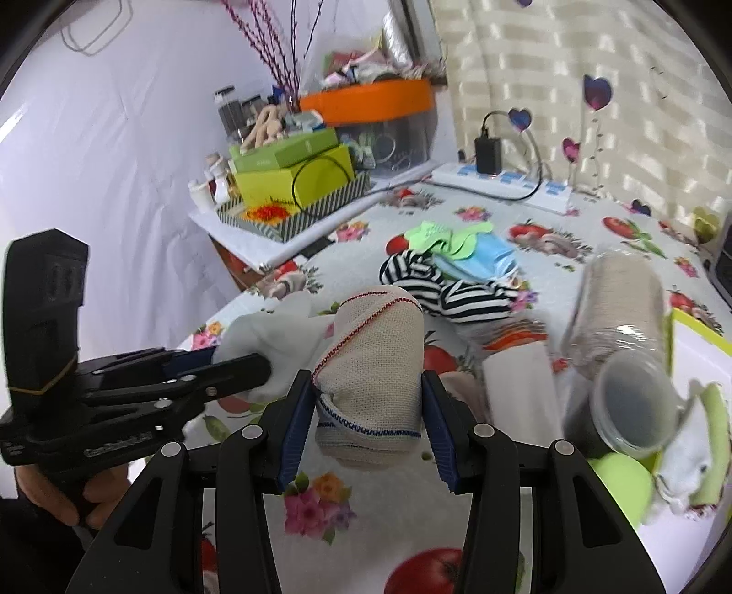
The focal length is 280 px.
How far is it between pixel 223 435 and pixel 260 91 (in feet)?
3.726

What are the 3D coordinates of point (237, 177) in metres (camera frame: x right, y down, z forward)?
(-0.302, -0.308, 0.569)

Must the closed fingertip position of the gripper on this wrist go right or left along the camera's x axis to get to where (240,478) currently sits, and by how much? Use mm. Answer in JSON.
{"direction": "left", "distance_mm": 33}

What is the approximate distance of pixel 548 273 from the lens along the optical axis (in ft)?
0.855

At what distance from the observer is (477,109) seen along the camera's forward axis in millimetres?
443

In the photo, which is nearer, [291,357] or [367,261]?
[291,357]

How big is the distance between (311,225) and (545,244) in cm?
36.4

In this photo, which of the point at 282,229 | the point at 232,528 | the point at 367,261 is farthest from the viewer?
the point at 282,229

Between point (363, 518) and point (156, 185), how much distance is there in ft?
3.603

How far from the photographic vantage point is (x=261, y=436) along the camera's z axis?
73 millimetres

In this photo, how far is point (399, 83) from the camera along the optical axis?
0.402 m

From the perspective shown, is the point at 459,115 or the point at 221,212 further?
the point at 221,212

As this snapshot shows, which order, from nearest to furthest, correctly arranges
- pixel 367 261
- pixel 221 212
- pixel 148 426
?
1. pixel 148 426
2. pixel 367 261
3. pixel 221 212

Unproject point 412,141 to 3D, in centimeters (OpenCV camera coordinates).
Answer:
(11.1, -37.9, 55.9)

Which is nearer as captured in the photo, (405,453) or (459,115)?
(405,453)

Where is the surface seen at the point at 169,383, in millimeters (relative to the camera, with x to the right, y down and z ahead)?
(-92, 36, 106)

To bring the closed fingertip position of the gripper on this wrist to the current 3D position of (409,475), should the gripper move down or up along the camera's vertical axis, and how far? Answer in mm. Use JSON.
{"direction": "down", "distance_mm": 76}

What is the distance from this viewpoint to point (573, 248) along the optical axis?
0.281 m

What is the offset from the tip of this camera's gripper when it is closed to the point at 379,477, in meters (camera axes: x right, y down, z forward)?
(0.009, 0.079, 0.036)

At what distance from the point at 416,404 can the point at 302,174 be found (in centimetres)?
45.2

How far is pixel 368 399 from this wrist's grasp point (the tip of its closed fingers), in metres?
0.033

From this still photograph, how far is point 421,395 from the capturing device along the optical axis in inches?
4.25

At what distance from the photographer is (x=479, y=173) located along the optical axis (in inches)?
17.00

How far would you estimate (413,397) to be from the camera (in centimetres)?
10.4

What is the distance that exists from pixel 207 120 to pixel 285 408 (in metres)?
1.088

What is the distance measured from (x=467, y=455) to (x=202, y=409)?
0.120 meters

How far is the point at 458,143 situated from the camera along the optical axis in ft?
1.765
